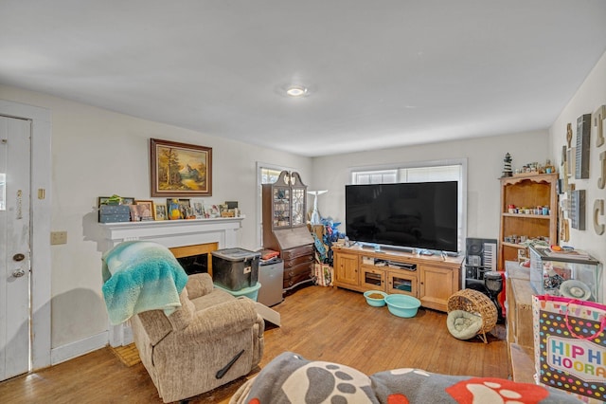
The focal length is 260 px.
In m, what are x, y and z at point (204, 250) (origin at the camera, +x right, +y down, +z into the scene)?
(-1.28, 0.63, 3.39)

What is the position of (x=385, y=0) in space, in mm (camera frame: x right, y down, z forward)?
(368, -894, 1169)

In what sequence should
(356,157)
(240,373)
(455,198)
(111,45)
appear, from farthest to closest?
(356,157) > (455,198) > (240,373) > (111,45)

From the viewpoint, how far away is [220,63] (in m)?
1.72

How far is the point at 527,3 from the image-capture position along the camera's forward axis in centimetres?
119

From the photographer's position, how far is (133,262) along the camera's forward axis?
161cm

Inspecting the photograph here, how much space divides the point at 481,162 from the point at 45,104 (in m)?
4.98

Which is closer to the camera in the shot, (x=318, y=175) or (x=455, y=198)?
(x=455, y=198)

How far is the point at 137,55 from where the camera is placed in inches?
64.2

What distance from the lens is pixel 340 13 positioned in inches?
49.3

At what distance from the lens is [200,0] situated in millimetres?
1173

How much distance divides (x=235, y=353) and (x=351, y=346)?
1.24 m

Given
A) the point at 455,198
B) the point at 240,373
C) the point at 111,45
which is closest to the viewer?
the point at 111,45

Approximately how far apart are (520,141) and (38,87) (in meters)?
5.19

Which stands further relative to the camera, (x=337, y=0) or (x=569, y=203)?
(x=569, y=203)

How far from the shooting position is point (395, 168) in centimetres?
443

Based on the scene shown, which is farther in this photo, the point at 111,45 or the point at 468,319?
the point at 468,319

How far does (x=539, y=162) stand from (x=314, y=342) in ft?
11.6

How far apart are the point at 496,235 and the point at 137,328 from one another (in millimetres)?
4270

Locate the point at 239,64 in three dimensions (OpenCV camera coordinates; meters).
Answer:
(-0.42, -0.90, 1.73)

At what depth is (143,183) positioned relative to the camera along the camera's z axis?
115 inches

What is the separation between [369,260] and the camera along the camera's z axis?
4.05 metres

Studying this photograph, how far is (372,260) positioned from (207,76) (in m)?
3.29
